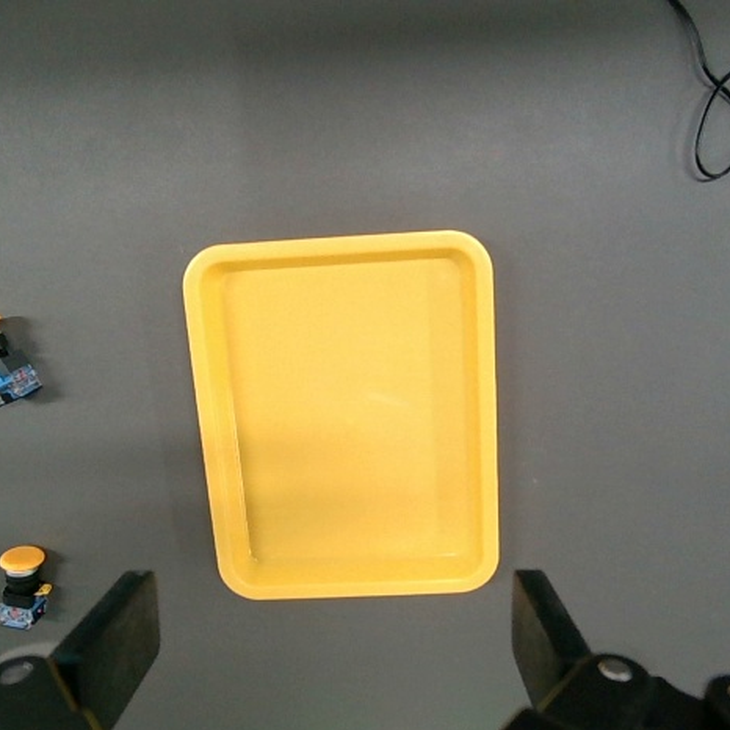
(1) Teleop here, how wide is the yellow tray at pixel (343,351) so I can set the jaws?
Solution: I'd put it at 262 mm.
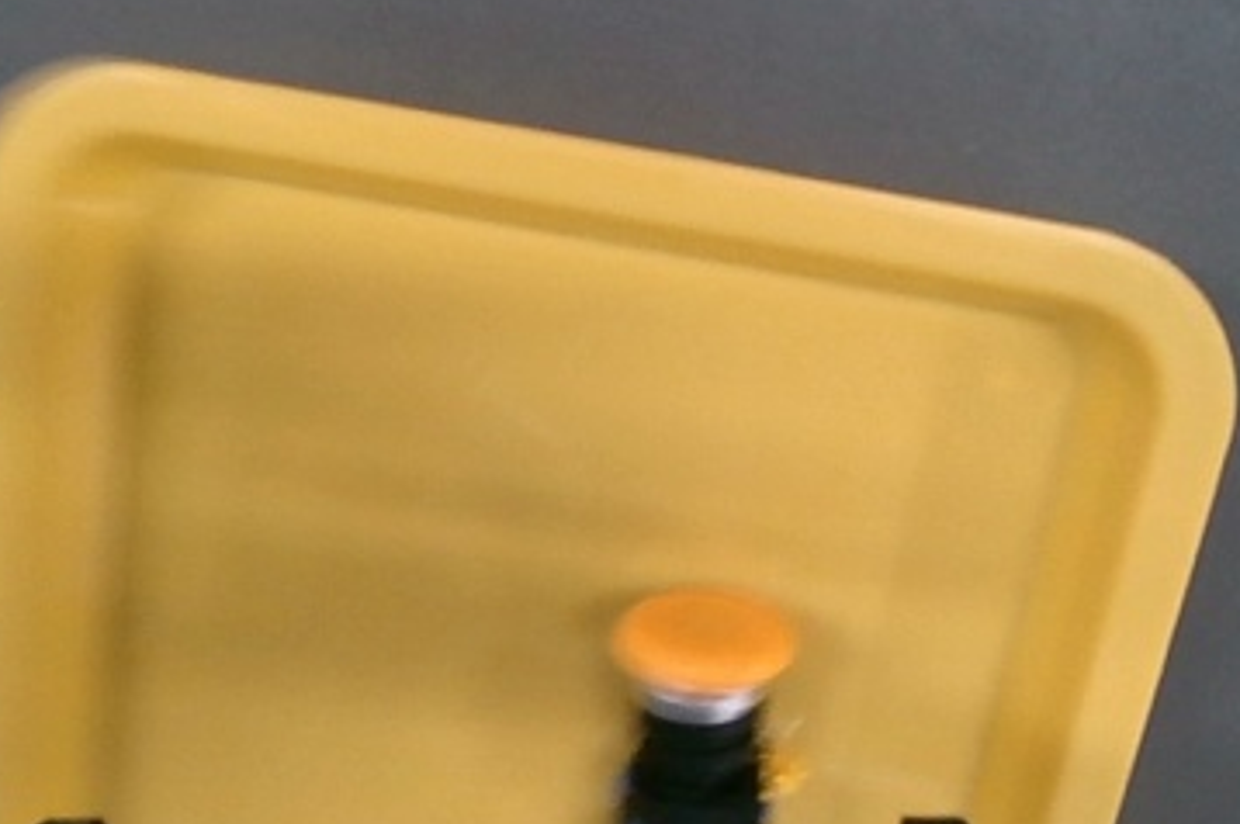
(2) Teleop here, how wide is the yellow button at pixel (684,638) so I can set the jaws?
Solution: I'd put it at 42 mm.
